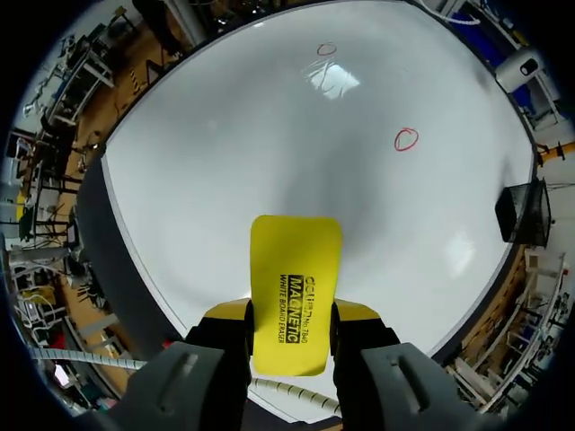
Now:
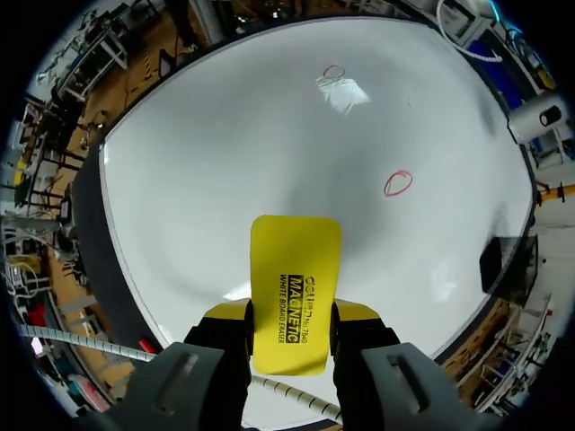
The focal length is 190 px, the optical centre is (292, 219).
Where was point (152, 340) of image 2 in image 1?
hidden
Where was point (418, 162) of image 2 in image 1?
[420, 119]
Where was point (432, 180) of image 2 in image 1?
[437, 133]
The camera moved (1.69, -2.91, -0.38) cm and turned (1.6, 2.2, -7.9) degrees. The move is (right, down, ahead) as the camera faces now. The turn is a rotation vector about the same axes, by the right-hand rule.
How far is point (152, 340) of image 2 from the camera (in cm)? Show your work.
Match in image 1: hidden, so can't triangulate
Estimated depth ≈ 17.6 cm
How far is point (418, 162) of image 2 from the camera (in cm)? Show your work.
Match in image 1: (420, 119)
Lens distortion: too large to triangulate
Estimated depth ≈ 18.2 cm
